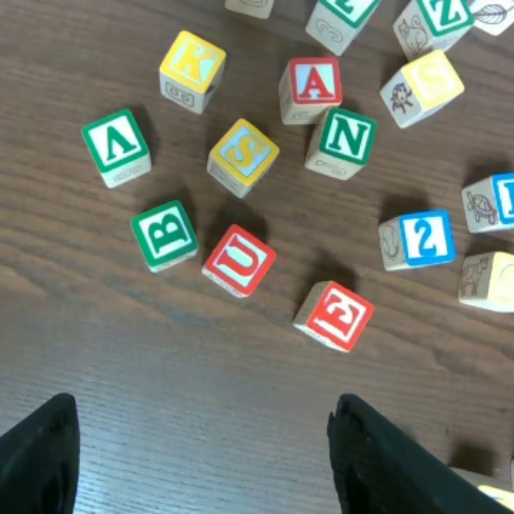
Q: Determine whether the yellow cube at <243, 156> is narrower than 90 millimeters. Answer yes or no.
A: yes
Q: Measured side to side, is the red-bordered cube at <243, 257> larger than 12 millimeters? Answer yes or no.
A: yes
